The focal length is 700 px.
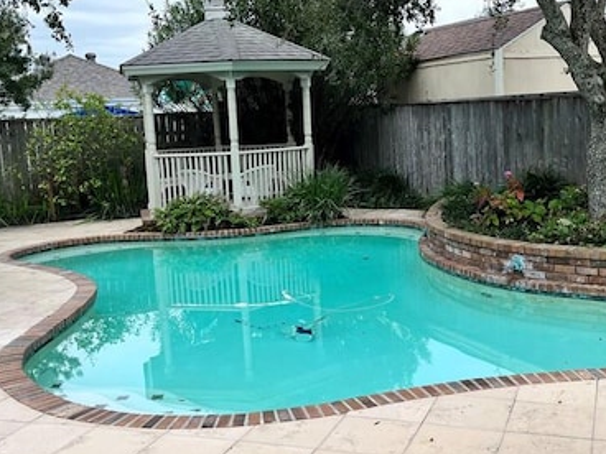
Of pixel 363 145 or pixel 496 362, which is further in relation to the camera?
pixel 363 145

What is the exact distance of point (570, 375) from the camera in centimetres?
462

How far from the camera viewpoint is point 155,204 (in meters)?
12.8

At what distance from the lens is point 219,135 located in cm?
1477

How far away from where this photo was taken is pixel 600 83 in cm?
753

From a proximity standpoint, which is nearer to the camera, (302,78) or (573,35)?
(573,35)

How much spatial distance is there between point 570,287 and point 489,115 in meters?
4.47

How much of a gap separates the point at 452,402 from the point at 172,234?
8156 mm

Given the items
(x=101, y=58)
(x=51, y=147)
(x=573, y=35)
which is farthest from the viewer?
(x=101, y=58)

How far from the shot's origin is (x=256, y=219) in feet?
40.0

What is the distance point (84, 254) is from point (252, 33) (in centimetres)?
520

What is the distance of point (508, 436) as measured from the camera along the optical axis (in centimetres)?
376

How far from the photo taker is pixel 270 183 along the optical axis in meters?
12.9

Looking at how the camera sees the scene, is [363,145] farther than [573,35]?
Yes

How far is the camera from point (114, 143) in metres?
13.7

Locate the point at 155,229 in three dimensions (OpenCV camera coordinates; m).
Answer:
(-2.47, 0.04, 12.04)

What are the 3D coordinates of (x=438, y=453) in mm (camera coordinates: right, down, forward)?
(705, 1170, 3615)

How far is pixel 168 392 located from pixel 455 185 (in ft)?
21.7

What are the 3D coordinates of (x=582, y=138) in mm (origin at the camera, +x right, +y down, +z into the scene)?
(3779, -1192, 9236)

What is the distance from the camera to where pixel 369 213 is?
12585 millimetres

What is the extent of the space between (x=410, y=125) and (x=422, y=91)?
5949 mm

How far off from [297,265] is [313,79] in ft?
20.1

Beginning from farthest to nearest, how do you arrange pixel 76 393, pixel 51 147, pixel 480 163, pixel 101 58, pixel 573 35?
pixel 101 58 > pixel 51 147 > pixel 480 163 > pixel 573 35 > pixel 76 393
